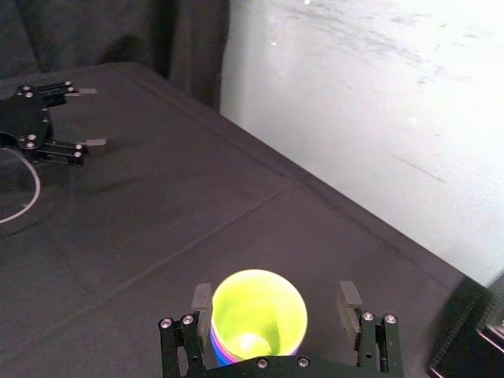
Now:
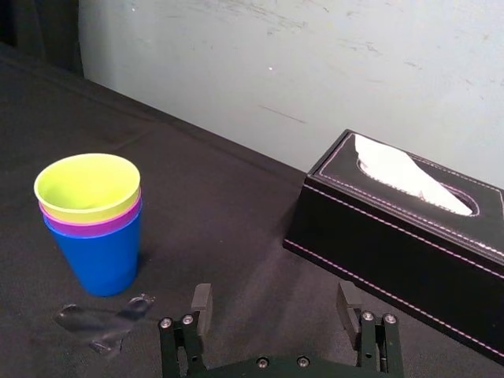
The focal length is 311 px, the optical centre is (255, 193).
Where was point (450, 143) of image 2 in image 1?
out of view
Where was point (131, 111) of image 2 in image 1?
[266, 161]
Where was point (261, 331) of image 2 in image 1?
out of view
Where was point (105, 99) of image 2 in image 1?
[243, 145]
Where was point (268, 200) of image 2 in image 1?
[408, 300]
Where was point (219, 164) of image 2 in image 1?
[353, 242]
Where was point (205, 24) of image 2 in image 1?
[346, 64]
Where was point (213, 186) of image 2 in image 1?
[347, 270]
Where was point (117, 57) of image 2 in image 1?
[250, 85]
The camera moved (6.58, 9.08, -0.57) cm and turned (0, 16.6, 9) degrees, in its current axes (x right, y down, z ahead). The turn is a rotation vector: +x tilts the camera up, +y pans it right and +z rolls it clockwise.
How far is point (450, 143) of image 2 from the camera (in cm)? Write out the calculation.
Match in image 1: out of view, so can't triangulate
Depth by eye ~ 56.6 cm
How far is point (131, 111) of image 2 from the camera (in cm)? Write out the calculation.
Match in image 1: (266, 161)
Lens distortion: small
Without the rotation = (266, 161) rotated by (0, -16.6, -9) degrees = (169, 166)
Shift in y = 166 - 111 = 55 px
Pixels from centre = 166 - 193 = -27 px
Depth = (focal length * move down - pixels from centre * move ahead) / shift = (311 * 9.08 - (-27) * (-0.57)) / 55 = (2823.88 - 15.39) / 55 = 2808.49 / 55 = 51.1 cm
